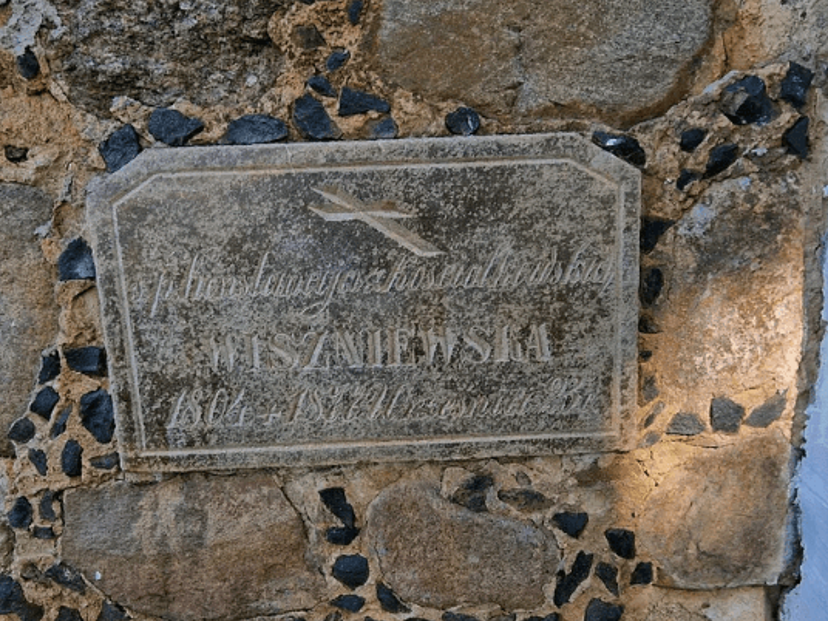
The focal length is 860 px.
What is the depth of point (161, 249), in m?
0.889
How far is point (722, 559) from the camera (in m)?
0.961
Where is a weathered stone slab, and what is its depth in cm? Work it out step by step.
Position in the image: (371, 302)
Edge pixels: (107, 311), (635, 292)
Size in pixels = sqrt((635 - 107)^2 + (311 - 292)^2) = 528 px
Physical size: about 55.4 cm
Depth = focal length * physical size / size in pixels = 860 * 55.4 / 528 = 90.2 cm
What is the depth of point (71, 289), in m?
0.909
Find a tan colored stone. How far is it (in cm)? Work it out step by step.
Position in the image: (192, 547)
Edge pixels: (65, 529), (318, 572)
Size in pixels = sqrt((318 - 65)^2 + (572 - 529)^2) = 257 px
Physical size: about 28.3 cm
Depth = focal length * physical size / size in pixels = 860 * 28.3 / 257 = 94.7 cm
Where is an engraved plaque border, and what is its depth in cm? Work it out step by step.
Position in the image: (337, 161)
Edge pixels: (101, 305), (638, 281)
Size in pixels = sqrt((638 - 101)^2 + (305 - 281)^2) = 538 px
Physical size: about 55.7 cm
Depth = focal length * physical size / size in pixels = 860 * 55.7 / 538 = 89.0 cm
